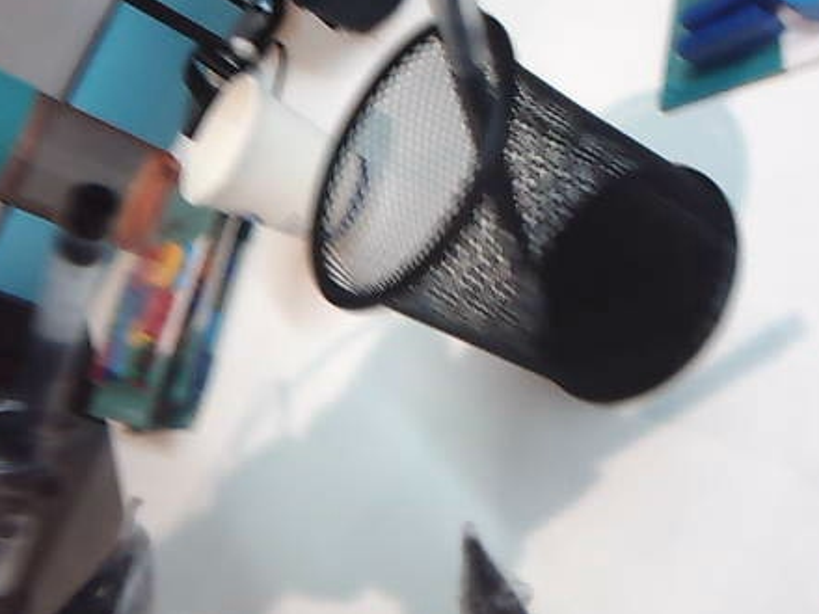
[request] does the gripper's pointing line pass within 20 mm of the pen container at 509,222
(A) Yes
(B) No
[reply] (B) No
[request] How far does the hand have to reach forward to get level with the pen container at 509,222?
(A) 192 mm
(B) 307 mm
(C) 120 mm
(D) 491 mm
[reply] (C) 120 mm
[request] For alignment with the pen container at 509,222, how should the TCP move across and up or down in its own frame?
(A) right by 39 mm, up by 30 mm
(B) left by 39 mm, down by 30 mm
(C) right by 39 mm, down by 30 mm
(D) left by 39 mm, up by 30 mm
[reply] (C) right by 39 mm, down by 30 mm
